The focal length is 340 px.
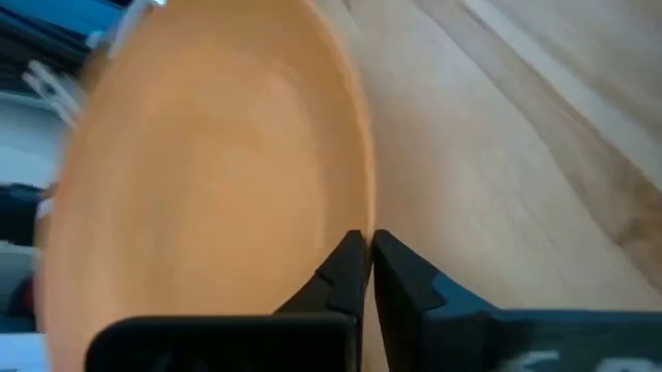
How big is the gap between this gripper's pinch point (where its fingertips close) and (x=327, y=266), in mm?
34

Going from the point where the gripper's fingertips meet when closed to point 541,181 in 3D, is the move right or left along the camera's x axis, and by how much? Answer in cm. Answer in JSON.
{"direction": "right", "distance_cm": 5.1}

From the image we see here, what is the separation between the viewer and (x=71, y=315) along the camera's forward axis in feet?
0.55

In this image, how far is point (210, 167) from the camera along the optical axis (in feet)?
0.57

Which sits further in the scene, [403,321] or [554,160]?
[554,160]

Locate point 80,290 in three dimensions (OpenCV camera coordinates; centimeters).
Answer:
(-13.3, 5.4, 17.1)

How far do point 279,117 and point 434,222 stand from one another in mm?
86

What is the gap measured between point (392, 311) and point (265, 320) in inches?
1.91

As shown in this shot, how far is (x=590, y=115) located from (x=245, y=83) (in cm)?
14.2

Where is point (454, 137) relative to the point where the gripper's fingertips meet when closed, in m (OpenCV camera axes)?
(0.033, -0.037, 0.015)

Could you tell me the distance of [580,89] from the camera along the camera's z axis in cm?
10.1

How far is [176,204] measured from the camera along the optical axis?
0.18 m

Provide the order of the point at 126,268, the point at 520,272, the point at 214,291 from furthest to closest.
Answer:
1. the point at 126,268
2. the point at 214,291
3. the point at 520,272

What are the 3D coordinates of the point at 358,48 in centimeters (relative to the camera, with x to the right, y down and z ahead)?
(1.1, -7.2, 17.3)

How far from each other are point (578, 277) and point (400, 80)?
100 mm

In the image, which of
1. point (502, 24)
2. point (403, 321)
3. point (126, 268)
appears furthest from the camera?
point (126, 268)

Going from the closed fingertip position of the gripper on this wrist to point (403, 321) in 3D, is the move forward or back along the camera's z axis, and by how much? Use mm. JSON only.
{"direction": "back", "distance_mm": 40}

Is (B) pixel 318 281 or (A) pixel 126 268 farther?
(A) pixel 126 268

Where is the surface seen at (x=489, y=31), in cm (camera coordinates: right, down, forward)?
(5.8, -5.9, 12.7)

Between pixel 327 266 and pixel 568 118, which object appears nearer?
pixel 327 266

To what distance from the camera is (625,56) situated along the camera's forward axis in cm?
9.6

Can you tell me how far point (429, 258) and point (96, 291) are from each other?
16.9cm

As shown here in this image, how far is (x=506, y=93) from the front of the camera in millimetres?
116

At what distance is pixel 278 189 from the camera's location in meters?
0.15

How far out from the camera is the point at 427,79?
0.14 metres

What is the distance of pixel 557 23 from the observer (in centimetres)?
11.1

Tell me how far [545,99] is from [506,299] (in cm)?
6.4
